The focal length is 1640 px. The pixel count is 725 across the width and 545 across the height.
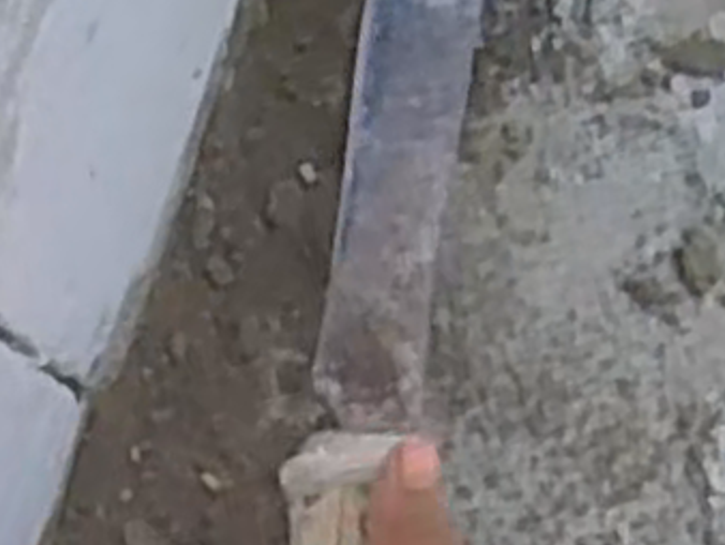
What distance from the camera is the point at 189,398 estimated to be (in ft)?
1.842

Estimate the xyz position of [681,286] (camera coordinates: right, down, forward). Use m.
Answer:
(0.111, 0.005, 0.570)

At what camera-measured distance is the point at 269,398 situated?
56.5cm

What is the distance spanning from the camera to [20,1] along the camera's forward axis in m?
0.347

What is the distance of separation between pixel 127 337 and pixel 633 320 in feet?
0.572

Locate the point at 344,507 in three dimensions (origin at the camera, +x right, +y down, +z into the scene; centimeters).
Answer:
(-0.5, 6.6, 46.0)

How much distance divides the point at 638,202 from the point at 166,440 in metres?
0.184

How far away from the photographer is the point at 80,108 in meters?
0.414

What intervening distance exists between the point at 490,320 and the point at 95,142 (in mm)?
180

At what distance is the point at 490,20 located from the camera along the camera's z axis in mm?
587

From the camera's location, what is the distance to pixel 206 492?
21.96 inches

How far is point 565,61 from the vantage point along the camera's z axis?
59.1 centimetres

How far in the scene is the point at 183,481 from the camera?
1.828 ft

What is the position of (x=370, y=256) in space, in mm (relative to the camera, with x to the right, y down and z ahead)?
(2, -5, 510)

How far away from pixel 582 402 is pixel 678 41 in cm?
13.6

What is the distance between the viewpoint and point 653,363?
0.566 meters

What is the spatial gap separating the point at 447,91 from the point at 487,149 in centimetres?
5.0

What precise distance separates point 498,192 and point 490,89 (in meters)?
0.038
